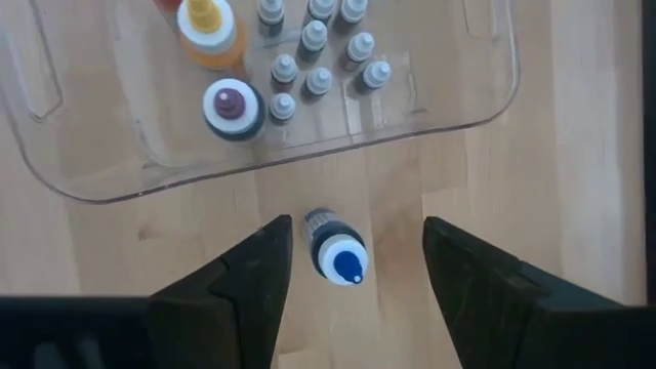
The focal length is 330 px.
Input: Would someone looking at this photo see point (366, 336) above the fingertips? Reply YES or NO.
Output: NO
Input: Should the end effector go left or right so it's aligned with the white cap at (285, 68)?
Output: left
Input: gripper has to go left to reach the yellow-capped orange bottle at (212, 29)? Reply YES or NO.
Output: YES
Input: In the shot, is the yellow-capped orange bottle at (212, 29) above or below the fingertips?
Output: above
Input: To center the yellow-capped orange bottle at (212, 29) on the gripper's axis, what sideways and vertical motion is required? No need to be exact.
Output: 7 centimetres left, then 7 centimetres up
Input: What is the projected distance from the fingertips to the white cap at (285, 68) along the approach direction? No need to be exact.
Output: 15 centimetres
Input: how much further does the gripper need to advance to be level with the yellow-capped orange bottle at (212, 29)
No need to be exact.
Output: 8 centimetres
